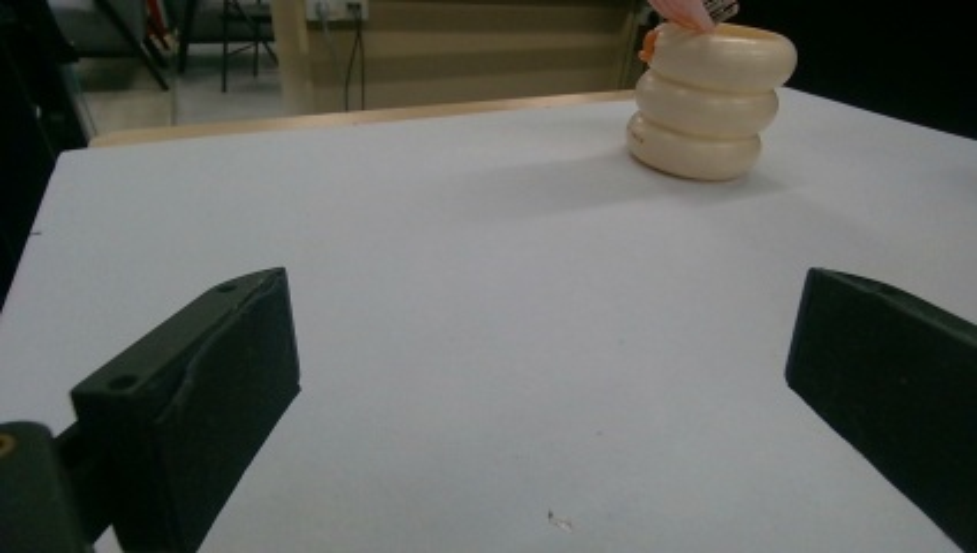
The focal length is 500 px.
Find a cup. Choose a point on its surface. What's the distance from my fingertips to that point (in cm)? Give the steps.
Where the fingertips would meet: pixel (530, 309), depth ≈ 11.4 cm
Cup: pixel (710, 102), depth ≈ 34.5 cm
Forward = object depth − fingertip depth = 34.5 − 11.4 = 23.1 cm
Right of the fingertips ≈ 14.5 cm
Down from the fingertips ≈ -12.8 cm
Distance = √(forward² + right² + down²) = √(23.1² + 14.5² + (-12.8)²) = 30.1 cm
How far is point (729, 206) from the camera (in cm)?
34.9
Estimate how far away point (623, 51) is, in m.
1.867
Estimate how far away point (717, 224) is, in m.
0.323
